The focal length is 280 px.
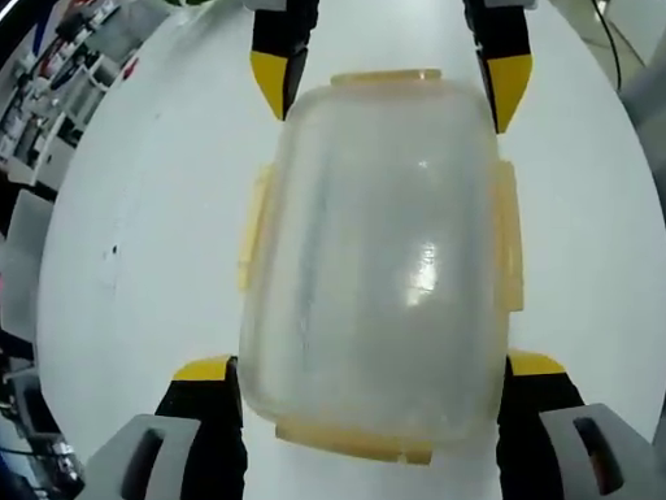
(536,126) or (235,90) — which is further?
(235,90)

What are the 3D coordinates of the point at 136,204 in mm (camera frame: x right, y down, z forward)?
(-247, -50, 276)

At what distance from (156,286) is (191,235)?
0.07 metres

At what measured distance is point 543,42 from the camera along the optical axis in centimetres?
17.3

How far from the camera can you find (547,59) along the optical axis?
16.8 centimetres

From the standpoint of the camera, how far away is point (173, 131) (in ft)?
0.96

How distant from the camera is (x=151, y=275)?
236 mm

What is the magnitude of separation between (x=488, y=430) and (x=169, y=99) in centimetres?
53.6

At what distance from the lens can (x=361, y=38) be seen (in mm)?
239

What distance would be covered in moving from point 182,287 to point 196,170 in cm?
11.7

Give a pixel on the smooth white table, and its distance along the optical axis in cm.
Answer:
(140,255), 24.9 cm

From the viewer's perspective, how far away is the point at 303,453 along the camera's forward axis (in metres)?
0.15

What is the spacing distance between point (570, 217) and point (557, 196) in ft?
0.06

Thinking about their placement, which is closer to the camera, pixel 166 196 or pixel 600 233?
pixel 600 233

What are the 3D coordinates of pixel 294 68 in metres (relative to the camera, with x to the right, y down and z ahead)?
(-0.022, -0.090, 0.116)

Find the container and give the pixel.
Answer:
(381, 261)

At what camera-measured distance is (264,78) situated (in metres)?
0.12

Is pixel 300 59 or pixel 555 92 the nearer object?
pixel 300 59

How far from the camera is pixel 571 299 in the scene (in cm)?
12.7
